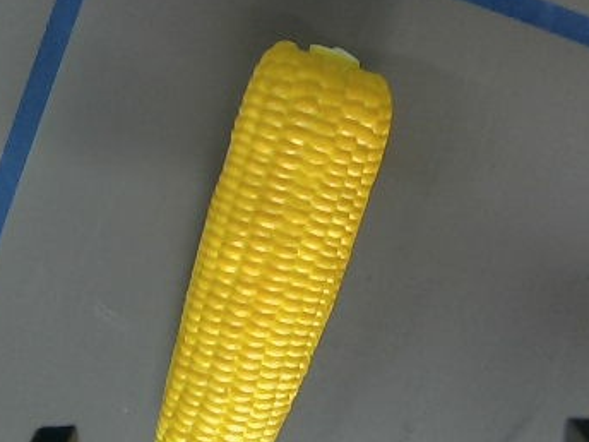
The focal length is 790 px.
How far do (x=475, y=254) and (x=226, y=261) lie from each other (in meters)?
0.094

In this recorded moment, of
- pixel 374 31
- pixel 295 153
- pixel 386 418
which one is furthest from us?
pixel 386 418

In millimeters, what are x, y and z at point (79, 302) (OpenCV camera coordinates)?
(-81, 31, 298)

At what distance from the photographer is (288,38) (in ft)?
0.921

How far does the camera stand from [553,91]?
0.916 ft

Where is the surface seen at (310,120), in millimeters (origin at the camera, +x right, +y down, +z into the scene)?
(5, -30, 238)

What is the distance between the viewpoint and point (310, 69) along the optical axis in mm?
239

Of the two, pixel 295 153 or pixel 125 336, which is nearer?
pixel 295 153

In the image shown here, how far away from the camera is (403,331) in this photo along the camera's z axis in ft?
0.966

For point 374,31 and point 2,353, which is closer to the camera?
point 374,31

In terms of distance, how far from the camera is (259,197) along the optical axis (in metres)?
0.246

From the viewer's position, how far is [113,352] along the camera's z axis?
301 millimetres

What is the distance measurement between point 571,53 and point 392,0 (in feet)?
0.211

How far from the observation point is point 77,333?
0.984ft

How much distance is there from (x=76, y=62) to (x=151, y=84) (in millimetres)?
29

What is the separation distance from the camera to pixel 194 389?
261 millimetres

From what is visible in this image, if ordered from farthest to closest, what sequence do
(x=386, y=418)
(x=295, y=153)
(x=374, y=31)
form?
(x=386, y=418)
(x=374, y=31)
(x=295, y=153)

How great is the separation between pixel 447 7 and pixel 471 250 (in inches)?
3.42

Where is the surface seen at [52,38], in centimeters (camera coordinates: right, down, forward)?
(-8.9, -6.7, 28.4)

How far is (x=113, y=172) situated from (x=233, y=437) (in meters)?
0.103

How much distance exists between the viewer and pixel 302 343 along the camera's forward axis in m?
0.259

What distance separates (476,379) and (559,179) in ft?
0.255

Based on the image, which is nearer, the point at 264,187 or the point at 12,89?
the point at 264,187
